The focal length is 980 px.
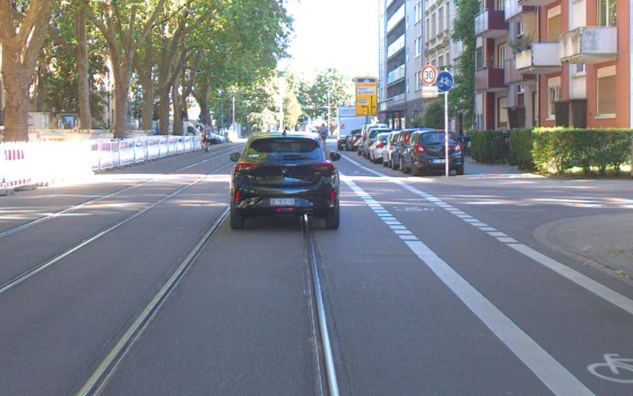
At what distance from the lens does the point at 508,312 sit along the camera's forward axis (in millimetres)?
8415

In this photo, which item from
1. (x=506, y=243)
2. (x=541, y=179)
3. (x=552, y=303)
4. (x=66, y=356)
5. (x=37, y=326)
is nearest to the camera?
(x=66, y=356)

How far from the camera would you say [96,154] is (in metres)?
35.2

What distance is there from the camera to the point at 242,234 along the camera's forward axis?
1443 cm

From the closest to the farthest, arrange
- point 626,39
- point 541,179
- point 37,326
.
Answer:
point 37,326
point 541,179
point 626,39

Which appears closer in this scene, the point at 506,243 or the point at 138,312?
the point at 138,312

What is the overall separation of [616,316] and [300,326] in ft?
8.97

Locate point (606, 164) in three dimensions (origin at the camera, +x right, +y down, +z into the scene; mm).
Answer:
(8318, -916, 28000)

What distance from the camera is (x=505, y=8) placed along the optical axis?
45271 millimetres

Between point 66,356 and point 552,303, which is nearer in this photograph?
point 66,356

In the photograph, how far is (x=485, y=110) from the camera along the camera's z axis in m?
54.2

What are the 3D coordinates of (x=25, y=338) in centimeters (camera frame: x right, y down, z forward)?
(-215, 98, 728)

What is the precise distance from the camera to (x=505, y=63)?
45.6 m

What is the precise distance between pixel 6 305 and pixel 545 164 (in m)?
23.8

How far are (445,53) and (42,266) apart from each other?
58.9m

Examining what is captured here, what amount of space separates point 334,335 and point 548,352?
5.08ft

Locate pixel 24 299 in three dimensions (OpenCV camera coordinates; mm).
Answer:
(-2646, 872, 8927)

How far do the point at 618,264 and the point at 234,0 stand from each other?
5847cm

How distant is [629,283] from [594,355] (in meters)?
3.64

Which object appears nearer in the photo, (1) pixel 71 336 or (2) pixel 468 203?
(1) pixel 71 336

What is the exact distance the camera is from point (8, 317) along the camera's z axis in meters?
8.14

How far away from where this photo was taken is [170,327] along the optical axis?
25.2 feet

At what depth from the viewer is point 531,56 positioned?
38460 mm
